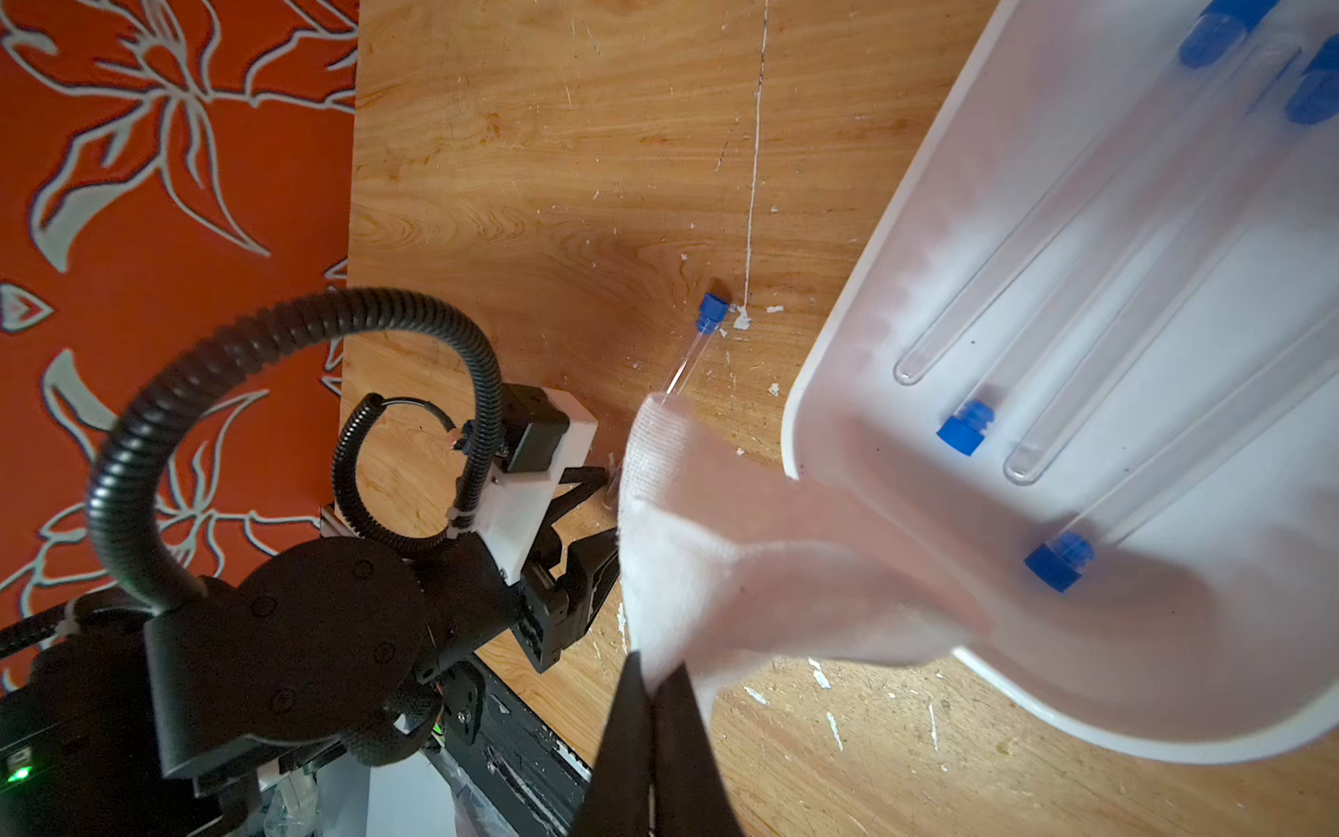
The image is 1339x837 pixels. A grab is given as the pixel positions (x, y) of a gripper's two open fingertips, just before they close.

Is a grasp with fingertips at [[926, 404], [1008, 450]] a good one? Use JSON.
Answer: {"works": true}

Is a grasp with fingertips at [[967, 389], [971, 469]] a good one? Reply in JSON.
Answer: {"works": true}

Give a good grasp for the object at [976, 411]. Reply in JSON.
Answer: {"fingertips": [[959, 489], [976, 366]]}

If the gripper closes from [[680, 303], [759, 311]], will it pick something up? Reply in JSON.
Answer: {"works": true}

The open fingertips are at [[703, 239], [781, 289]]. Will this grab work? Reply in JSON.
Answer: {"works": false, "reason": "misses"}

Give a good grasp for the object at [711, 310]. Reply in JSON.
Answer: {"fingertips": [[693, 301], [737, 330]]}

